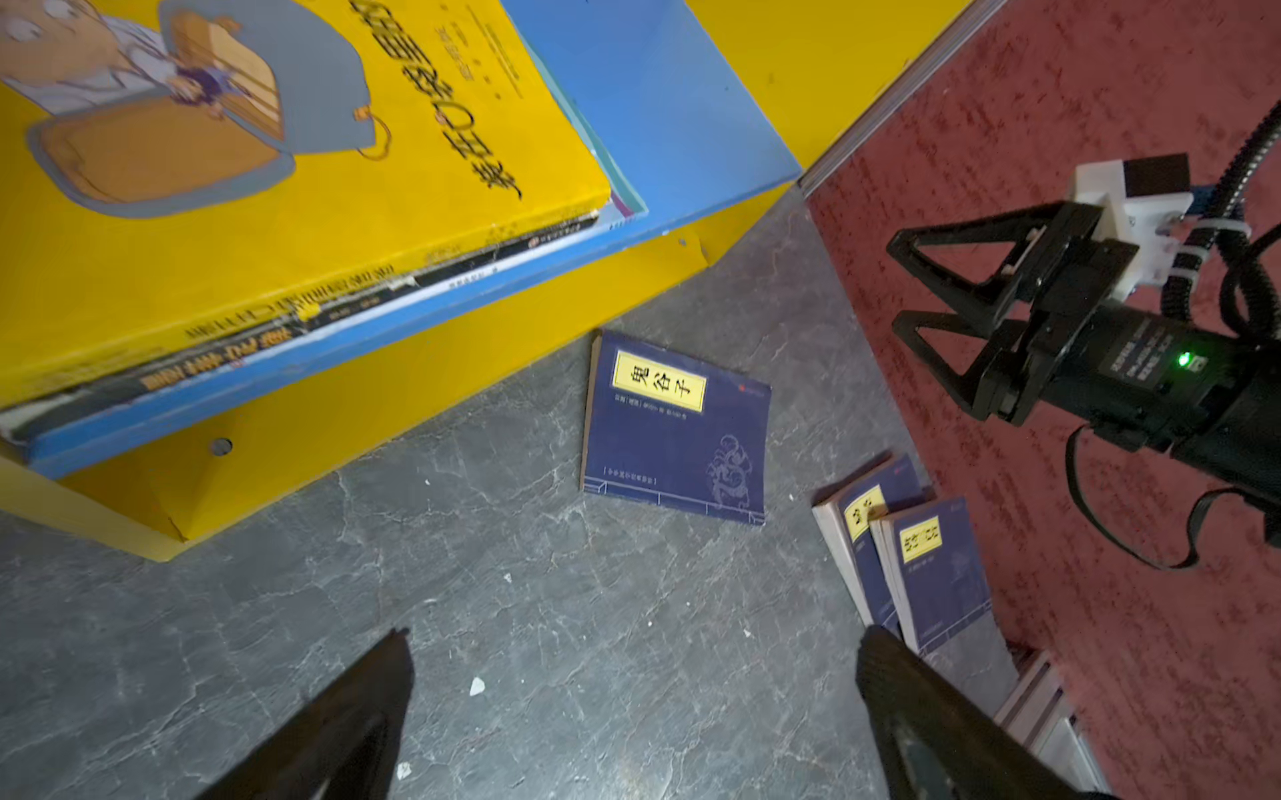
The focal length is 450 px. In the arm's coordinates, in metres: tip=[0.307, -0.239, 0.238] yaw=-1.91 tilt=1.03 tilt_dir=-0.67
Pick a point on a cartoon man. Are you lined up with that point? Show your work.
Cartoon man: at (109, 59)
Where the gripper would land if lowered vertically: (446, 653)
Gap right in the image ≈ -0.147 m
Gap up in the image ≈ 0.142 m
Image right, in the arm's axes = (cos(yaw), sin(yaw)) = (cos(-1.91), sin(-1.91)) = (-0.333, -0.943)
Image up, in the arm's axes = (-sin(yaw), cos(yaw)) = (0.943, -0.333)
Move = gap right · image right + gap up · image up = -0.147 · (-0.333, -0.943) + 0.142 · (0.943, -0.333) = (0.183, 0.091) m
New position = tip + move = (0.307, -0.239) + (0.183, 0.091) = (0.490, -0.148) m
Length of the move = √(0.183² + 0.091²) = 0.204 m
Lined up (within 0.02 m)? 0.204 ≥ 0.02, so no
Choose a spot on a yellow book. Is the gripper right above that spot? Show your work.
Yellow book: at (251, 157)
Where the gripper would land if lowered vertically: (446, 653)
Gap right in the image ≈ -0.110 m
Gap up in the image ≈ 0.130 m
Image right, in the arm's axes = (cos(yaw), sin(yaw)) = (cos(-1.91), sin(-1.91)) = (-0.333, -0.943)
Image up, in the arm's axes = (-sin(yaw), cos(yaw)) = (0.943, -0.333)
Move = gap right · image right + gap up · image up = -0.110 · (-0.333, -0.943) + 0.130 · (0.943, -0.333) = (0.159, 0.060) m
New position = tip + move = (0.307, -0.239) + (0.159, 0.060) = (0.466, -0.179) m
Length of the move = √(0.159² + 0.060²) = 0.170 m
Lined up (within 0.02 m)? 0.170 ≥ 0.02, so no
